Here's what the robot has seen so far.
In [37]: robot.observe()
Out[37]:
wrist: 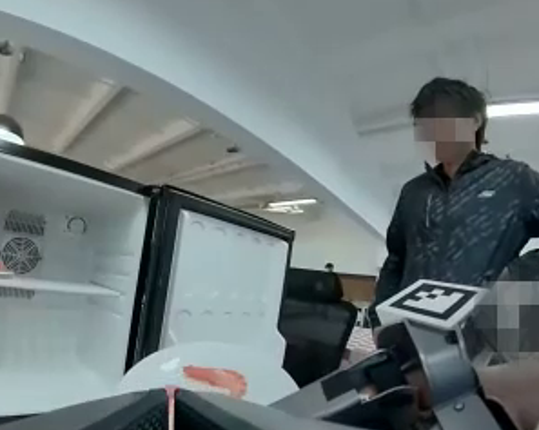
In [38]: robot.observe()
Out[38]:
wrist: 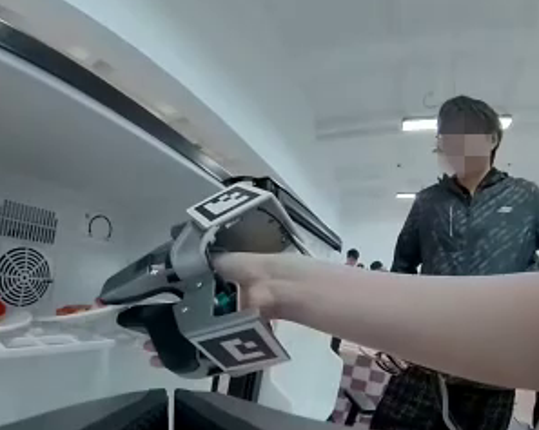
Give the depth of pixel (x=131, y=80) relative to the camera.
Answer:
138.1cm.
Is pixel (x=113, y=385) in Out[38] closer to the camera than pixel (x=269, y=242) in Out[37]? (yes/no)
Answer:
Yes.
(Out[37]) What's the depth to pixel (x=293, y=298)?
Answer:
168.6cm.
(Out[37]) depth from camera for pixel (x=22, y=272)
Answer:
40.7cm.
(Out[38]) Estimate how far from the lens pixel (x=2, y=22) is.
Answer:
10.0cm.
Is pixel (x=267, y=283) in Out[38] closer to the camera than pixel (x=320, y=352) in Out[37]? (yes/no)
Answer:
Yes.
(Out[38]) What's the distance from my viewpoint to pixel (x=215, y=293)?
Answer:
18.6cm.
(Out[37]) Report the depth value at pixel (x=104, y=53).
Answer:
118.6cm.
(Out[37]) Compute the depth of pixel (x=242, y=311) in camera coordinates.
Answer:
61.2cm.
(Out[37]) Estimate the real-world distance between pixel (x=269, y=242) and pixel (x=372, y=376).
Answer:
54.0cm.
